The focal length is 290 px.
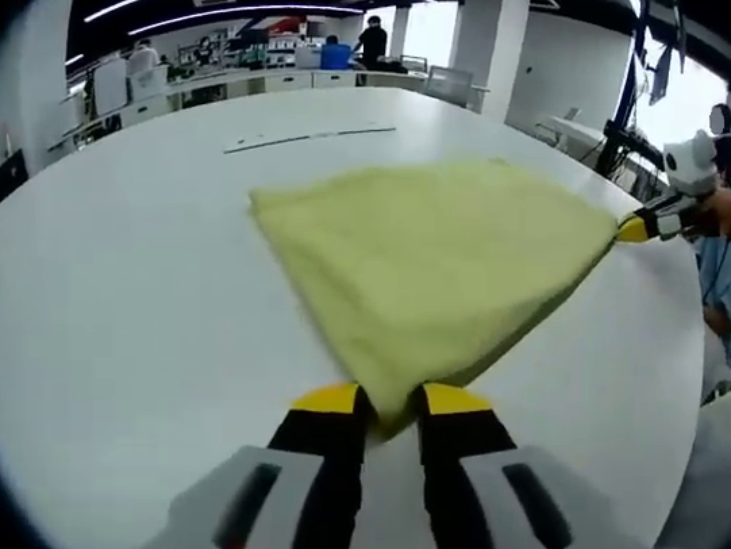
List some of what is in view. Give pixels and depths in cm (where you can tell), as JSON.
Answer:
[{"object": "yellow garment", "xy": [434, 264], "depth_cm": 18.4}, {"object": "white table", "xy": [118, 296]}]

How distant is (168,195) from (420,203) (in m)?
0.26

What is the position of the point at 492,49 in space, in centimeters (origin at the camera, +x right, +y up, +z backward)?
(180.0, 330.7, -289.6)

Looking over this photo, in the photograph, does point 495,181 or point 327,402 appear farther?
point 495,181

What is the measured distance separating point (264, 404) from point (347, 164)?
0.27 meters

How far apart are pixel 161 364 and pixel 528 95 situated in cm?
564.5

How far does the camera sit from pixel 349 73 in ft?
6.54

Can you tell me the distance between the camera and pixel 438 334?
14.1 cm

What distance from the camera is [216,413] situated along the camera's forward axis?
0.11 m

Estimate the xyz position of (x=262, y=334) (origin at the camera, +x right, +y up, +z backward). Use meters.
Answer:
(-0.054, -0.032, -0.141)

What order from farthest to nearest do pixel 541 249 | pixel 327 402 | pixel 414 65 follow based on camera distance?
pixel 414 65
pixel 541 249
pixel 327 402

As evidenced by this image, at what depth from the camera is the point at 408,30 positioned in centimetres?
442.6

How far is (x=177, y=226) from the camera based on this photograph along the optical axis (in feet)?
0.67

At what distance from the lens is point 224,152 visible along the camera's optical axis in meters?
0.34

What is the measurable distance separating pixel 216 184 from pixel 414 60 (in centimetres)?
483.6

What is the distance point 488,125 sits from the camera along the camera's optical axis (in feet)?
2.02

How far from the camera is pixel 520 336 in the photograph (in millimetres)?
149

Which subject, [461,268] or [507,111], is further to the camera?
[507,111]
